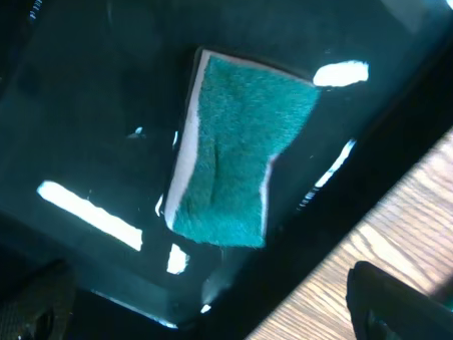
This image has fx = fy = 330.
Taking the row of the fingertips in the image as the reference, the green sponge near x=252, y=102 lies above it.
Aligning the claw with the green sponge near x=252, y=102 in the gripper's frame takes 1.8 cm to the right and 3.3 cm up.
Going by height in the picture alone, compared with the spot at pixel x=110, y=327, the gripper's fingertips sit higher.
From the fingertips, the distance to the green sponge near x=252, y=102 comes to 7.6 cm.
